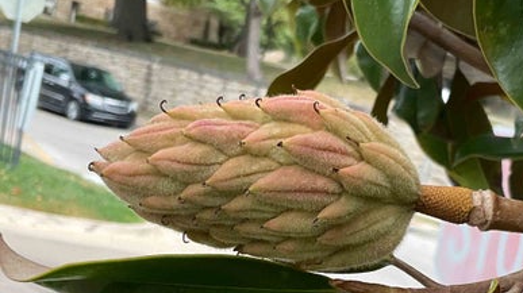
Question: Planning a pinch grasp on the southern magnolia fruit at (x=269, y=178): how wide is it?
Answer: To grasp the southern magnolia fruit at (x=269, y=178), the gripper must open about 5.4 cm.

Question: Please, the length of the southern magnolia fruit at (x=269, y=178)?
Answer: The real-world length of the southern magnolia fruit at (x=269, y=178) comes to approximately 10.6 cm.

